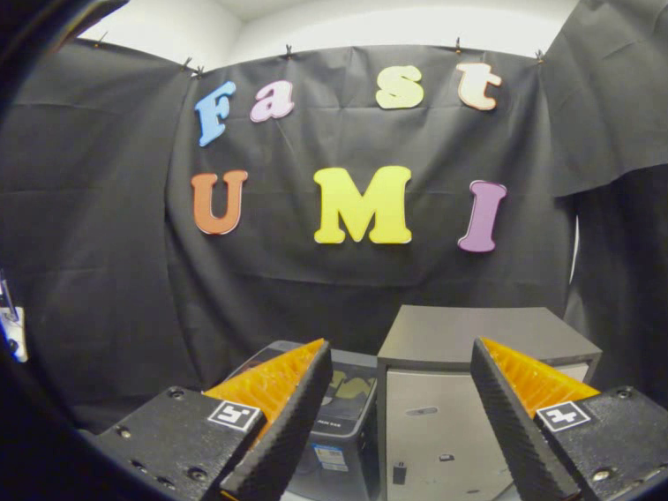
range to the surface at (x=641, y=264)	30.6 centimetres
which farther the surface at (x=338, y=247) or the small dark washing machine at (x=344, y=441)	The surface at (x=338, y=247)
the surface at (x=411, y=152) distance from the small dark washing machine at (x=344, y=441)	48.1 centimetres
